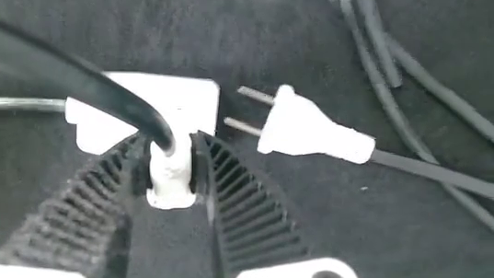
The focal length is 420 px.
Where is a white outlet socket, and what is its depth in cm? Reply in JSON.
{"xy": [189, 99], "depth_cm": 14.7}
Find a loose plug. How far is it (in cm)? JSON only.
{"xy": [301, 127], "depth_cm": 15.1}
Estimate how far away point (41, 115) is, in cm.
16.9
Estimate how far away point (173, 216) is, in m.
0.17
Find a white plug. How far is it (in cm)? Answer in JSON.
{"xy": [170, 182], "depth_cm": 11.9}
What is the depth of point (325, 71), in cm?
15.0
